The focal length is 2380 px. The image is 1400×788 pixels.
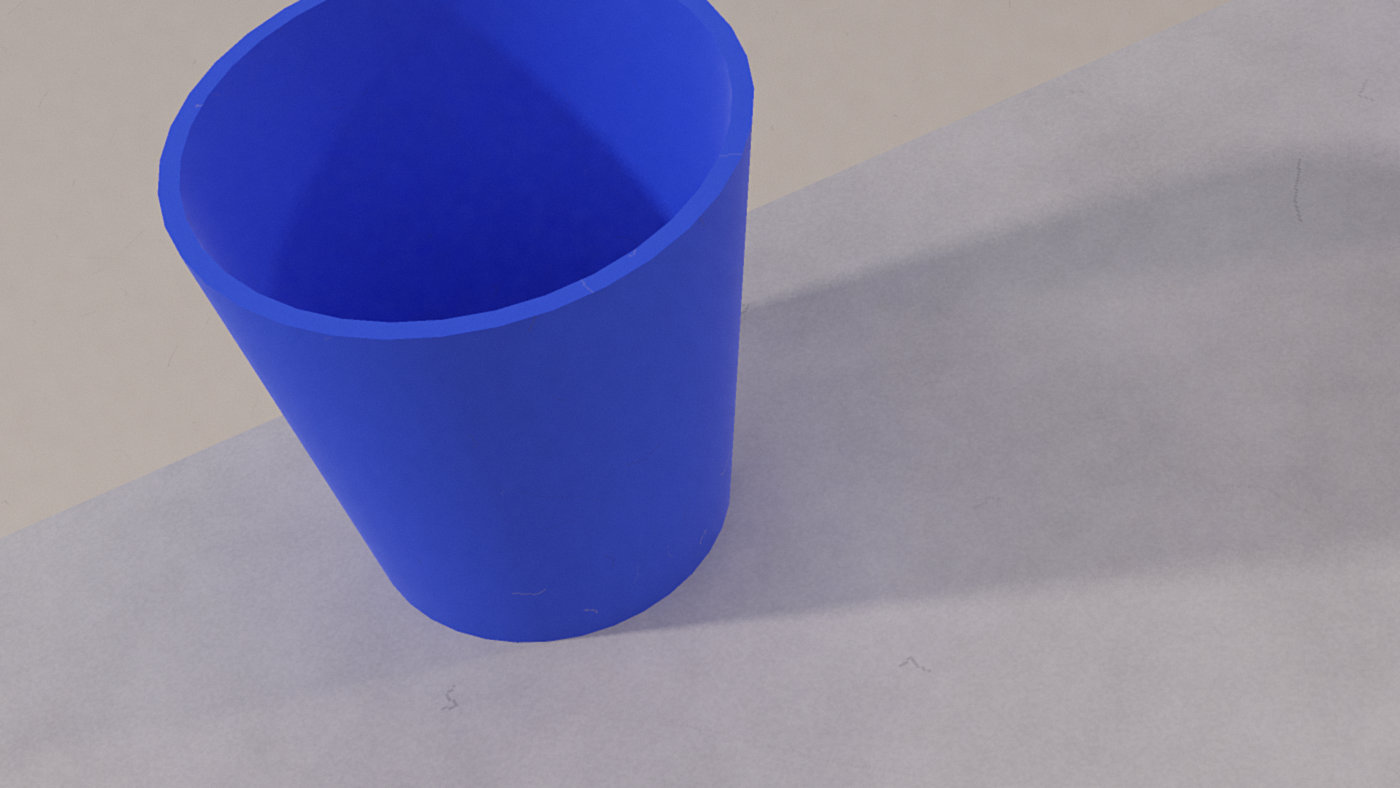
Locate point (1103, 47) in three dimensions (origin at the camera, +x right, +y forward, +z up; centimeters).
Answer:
(24.4, 144.2, 21.0)

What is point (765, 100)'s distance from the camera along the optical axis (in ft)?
4.750

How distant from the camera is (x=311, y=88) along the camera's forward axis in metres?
0.352

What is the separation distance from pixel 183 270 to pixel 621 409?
1130mm

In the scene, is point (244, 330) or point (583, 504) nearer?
point (244, 330)

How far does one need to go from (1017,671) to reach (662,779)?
0.054 m

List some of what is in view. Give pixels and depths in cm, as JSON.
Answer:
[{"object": "cup", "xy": [477, 208], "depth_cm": 37.6}]

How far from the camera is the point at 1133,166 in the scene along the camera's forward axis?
41.7cm

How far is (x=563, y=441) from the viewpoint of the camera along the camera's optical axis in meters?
0.319

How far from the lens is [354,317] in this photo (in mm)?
371

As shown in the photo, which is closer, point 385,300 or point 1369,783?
point 1369,783

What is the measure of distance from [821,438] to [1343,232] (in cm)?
9.6

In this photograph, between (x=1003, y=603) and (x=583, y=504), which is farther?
(x=1003, y=603)

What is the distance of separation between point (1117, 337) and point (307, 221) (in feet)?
0.432

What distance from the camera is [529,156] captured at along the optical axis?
37.1cm

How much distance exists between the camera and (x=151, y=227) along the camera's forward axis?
56.64 inches

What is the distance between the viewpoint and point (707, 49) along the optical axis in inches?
13.15

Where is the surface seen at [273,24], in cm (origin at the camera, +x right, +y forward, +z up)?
(-6.2, 34.6, 5.4)
